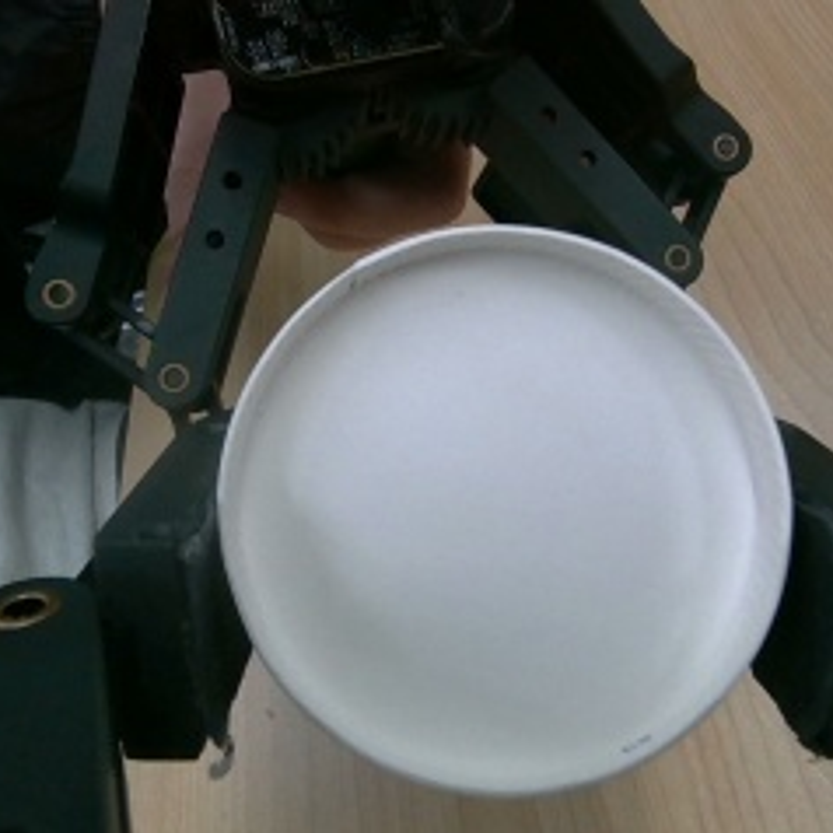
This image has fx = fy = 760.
How wide is the white paper cup seen at column 502, row 481, for grasping purposes?
1. 5.6 cm
2. 8.9 cm
3. 3.5 cm
1
